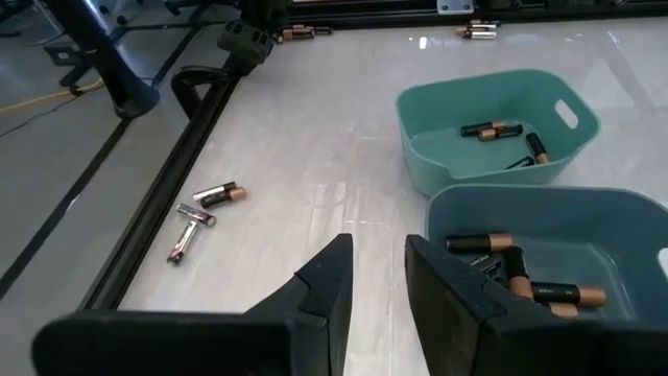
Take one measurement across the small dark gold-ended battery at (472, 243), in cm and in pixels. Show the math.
Real size: about 5.0 cm
Edge pixels: (446, 245), (511, 241)
Size in the image = sqrt((511 - 446)^2 + (245 - 241)^2) = 65 px
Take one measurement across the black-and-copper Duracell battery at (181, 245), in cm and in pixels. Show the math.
Real size: about 4.5 cm
Edge pixels: (171, 264), (195, 222)
Size in the image = sqrt((195 - 171)^2 + (264 - 222)^2) = 48 px
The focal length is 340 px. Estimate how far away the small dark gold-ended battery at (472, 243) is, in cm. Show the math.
Depth = focal length * real size / size in the image = 340 * 5.0 / 65 = 26.2 cm
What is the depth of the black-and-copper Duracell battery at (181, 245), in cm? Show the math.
Depth = focal length * real size / size in the image = 340 * 4.5 / 48 = 31.9 cm
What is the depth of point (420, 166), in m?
0.29
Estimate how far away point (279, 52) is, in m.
0.51
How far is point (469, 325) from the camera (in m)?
0.06
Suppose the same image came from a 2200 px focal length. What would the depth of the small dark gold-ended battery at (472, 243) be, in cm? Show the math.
Depth = focal length * real size / size in the image = 2200 * 5.0 / 65 = 169.2 cm
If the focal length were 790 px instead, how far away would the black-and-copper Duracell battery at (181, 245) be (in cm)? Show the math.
Depth = focal length * real size / size in the image = 790 * 4.5 / 48 = 74.1 cm
